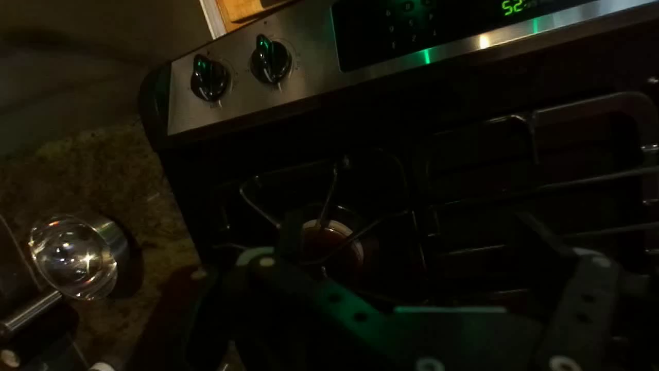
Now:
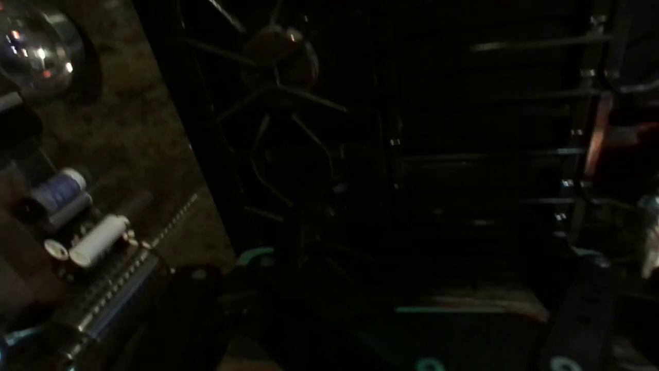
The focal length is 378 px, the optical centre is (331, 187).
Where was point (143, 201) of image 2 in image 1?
out of view
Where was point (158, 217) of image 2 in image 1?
out of view
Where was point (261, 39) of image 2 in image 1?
[306, 236]
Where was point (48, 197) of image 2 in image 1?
out of view
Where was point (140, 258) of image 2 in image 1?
out of view
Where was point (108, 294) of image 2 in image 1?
out of view
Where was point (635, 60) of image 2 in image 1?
out of view
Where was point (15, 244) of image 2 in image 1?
out of view
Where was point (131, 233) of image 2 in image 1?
out of view
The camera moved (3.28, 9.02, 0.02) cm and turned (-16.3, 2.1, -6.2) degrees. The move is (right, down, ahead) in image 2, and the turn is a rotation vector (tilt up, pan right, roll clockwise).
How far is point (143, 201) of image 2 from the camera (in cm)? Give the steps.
Same point in image 1: out of view, so can't triangulate
Estimated depth ≈ 65.0 cm
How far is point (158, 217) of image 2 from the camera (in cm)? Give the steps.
Same point in image 1: out of view, so can't triangulate
Estimated depth ≈ 66.6 cm
